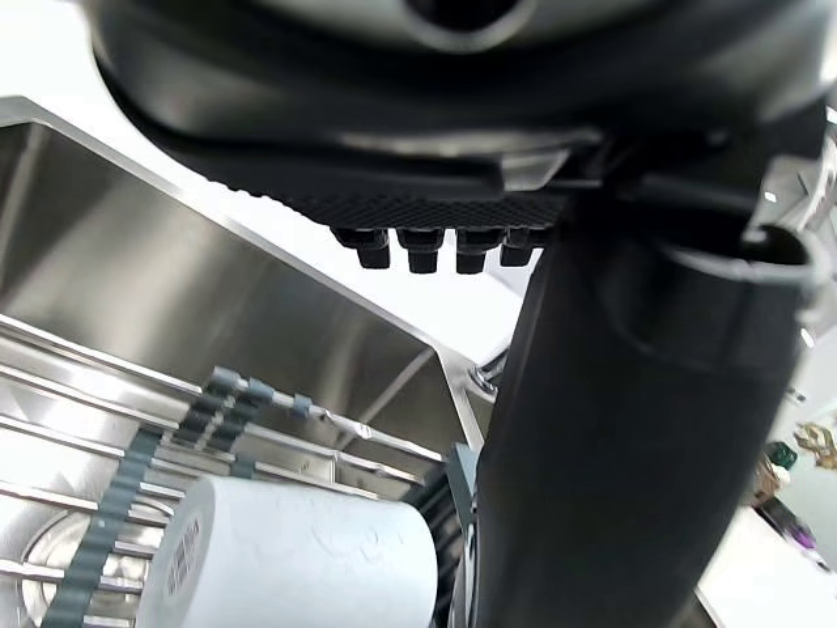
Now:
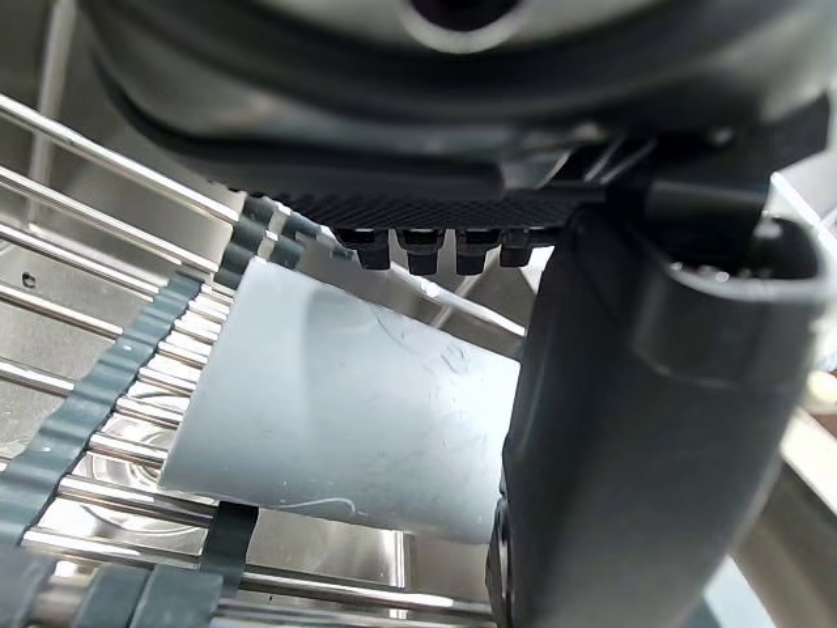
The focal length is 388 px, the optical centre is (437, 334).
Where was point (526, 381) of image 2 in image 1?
on the gripper
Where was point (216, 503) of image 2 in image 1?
out of view
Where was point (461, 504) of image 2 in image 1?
out of view
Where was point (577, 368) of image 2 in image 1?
on the gripper
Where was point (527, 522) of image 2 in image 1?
on the gripper
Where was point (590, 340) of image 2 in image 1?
on the gripper
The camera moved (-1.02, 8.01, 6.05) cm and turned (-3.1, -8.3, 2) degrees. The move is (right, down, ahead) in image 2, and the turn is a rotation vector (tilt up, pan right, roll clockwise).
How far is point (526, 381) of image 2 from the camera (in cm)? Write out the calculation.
Match in image 1: it moves with the camera, so can't triangulate
Depth by eye ≈ 6.4 cm
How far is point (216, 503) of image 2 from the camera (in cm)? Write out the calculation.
Match in image 1: out of view, so can't triangulate
Depth by eye ≈ 11.9 cm
